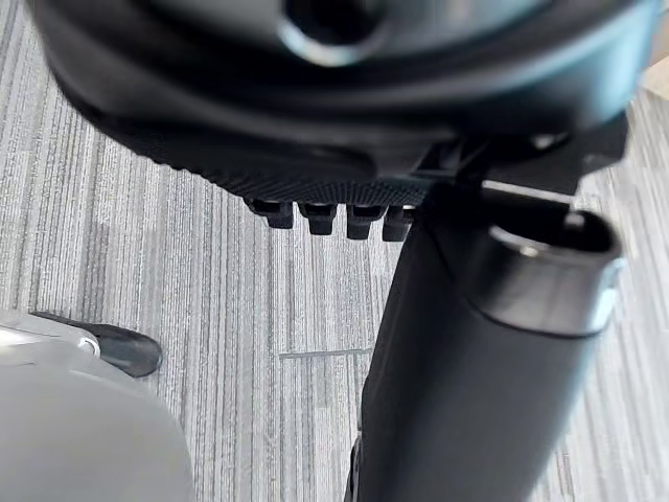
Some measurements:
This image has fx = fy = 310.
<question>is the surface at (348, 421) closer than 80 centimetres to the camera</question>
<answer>yes</answer>
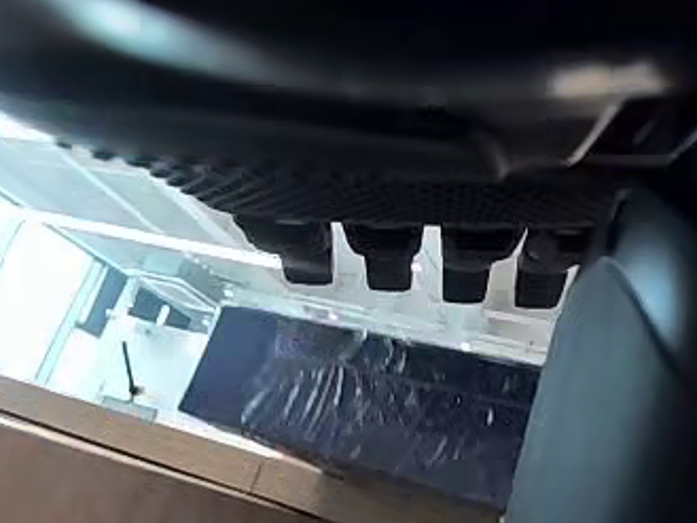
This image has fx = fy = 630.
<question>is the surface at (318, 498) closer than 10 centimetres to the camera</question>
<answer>no</answer>
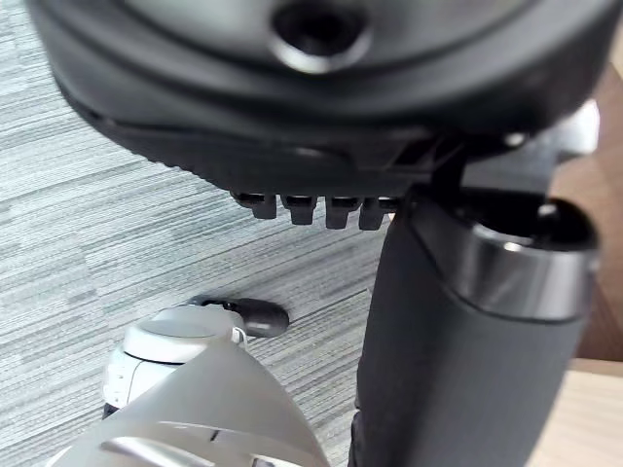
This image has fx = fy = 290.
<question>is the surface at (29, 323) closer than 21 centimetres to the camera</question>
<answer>no</answer>
